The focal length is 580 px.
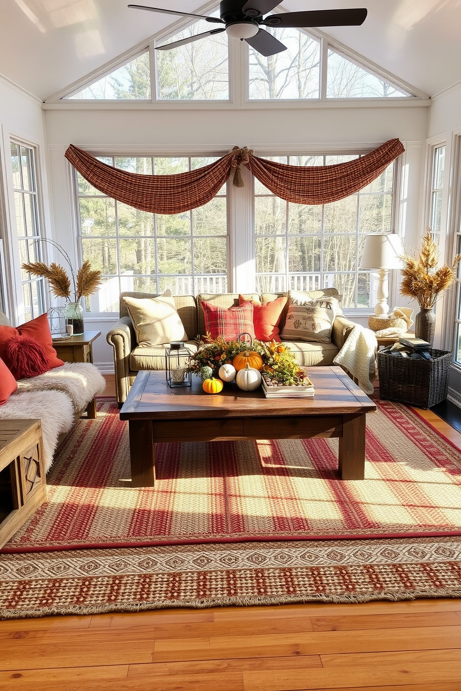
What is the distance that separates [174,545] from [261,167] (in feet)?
12.6

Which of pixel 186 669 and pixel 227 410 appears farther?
pixel 227 410

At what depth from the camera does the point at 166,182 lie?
5473 millimetres

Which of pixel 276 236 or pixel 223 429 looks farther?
pixel 276 236

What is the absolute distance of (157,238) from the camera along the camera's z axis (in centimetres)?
573

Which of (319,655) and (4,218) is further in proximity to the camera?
(4,218)

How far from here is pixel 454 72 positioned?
468 centimetres

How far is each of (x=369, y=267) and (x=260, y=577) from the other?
337 cm

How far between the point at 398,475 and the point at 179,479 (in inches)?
50.0

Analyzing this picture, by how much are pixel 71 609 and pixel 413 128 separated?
5.11 m

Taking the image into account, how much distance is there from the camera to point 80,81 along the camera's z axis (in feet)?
17.4

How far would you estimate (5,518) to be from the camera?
106 inches

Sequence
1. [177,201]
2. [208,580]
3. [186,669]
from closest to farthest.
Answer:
[186,669] → [208,580] → [177,201]

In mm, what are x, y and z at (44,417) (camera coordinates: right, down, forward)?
(-1025, 395, 3184)

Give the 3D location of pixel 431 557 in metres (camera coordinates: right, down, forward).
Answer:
(0.88, 0.92, 2.52)

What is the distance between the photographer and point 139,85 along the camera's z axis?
213 inches

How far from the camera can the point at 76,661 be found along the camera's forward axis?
1957 mm

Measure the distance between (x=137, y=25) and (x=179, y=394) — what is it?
11.0 feet

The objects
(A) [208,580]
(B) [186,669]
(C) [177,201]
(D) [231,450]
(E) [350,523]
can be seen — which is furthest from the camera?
(C) [177,201]

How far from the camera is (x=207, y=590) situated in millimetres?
2305

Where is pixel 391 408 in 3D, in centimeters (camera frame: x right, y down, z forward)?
(129, 51, 462)

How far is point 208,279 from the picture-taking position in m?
5.82

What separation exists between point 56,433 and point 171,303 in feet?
6.55
